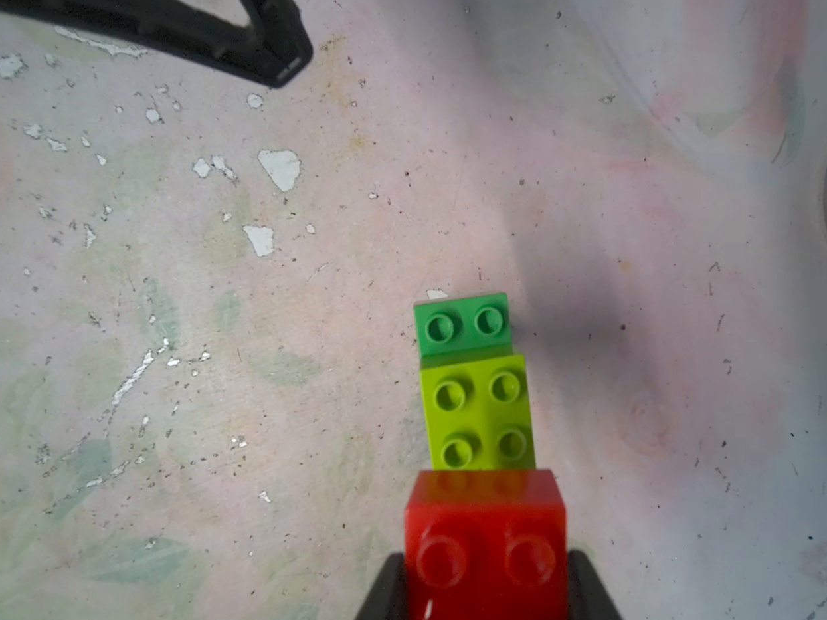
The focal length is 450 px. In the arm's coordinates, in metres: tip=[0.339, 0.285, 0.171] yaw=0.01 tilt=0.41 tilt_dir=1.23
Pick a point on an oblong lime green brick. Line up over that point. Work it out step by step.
Oblong lime green brick: pixel (476, 401)
Where the gripper would land: (479, 569)
Error right in the image ≈ 0.002 m
Error up in the image ≈ 0.029 m
Image right, in the arm's axes = (cos(yaw), sin(yaw)) = (cos(0.01), sin(0.01)) = (1.000, 0.010)
Image up, in the arm's axes = (-sin(yaw), cos(yaw)) = (-0.010, 1.000)
Move = error right · image right + error up · image up = 0.002 · (1.000, 0.010) + 0.029 · (-0.010, 1.000) = (0.002, 0.029) m
New position = tip + move = (0.339, 0.285) + (0.002, 0.029) = (0.341, 0.314) m
Length of the move = √(0.002² + 0.029²) = 0.029 m
Lined up before the move (within 0.02 m)? 0.029 ≥ 0.02, so no
